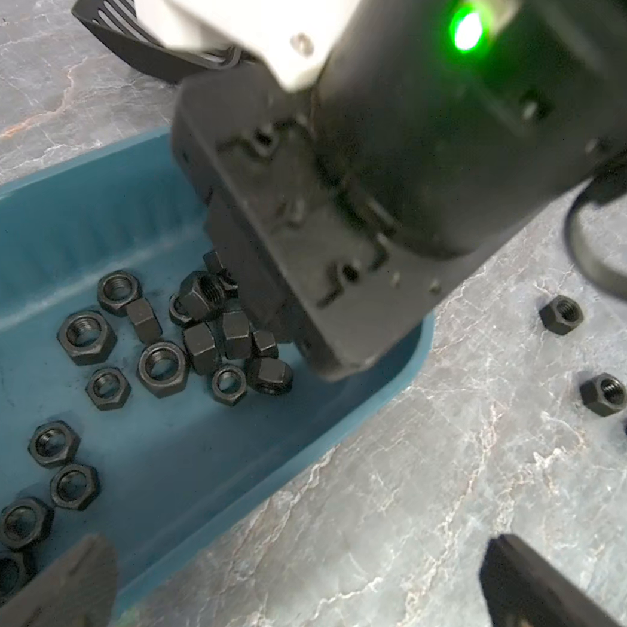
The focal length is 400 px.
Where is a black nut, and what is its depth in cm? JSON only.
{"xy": [605, 396], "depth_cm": 24.5}
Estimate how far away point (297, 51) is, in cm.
8.6
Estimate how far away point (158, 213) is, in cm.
23.0
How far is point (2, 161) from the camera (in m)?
0.260
